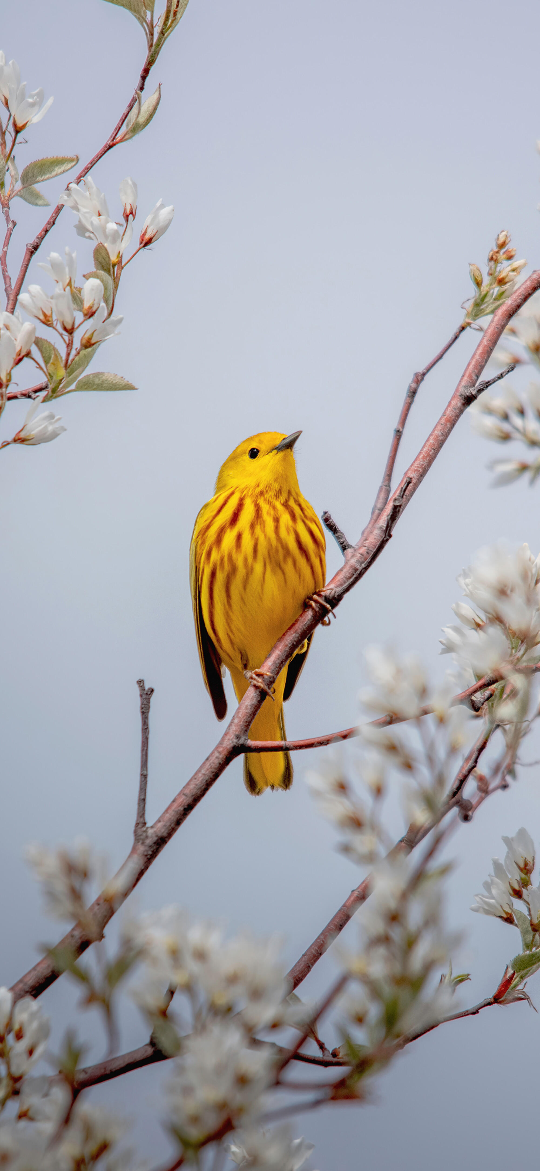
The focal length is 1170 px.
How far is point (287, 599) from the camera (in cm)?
55.8
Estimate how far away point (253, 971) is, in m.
0.250
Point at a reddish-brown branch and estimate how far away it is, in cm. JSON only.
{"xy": [402, 422], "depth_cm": 38.6}
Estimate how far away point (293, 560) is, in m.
0.558
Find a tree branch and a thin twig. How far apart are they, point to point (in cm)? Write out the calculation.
Tree branch: pixel (366, 883), depth ≈ 31.7 cm
Thin twig: pixel (77, 179), depth ≈ 34.0 cm
Offset in the image plane ≈ 21.5 cm
Depth offset = 34.0 - 31.7 = 2.3 cm
Straight-line distance = √(offset in the image plane² + depth offset²) = √(21.5² + 2.3²) = 21.6 cm
